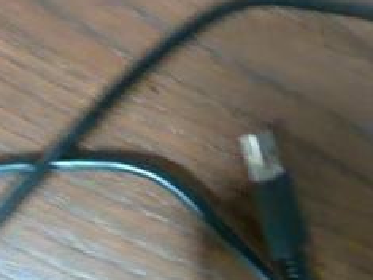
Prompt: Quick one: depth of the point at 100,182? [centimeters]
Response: About 15.0 cm from the camera.

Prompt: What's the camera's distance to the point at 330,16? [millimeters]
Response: It's 154 mm away.

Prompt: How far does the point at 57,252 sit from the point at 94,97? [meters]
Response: 0.045 m or so.

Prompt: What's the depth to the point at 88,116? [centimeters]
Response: It's about 15.2 cm away.

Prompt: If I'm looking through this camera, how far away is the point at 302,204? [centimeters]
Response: I'd say 14.7 cm.

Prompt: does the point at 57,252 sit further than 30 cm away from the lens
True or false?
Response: False.

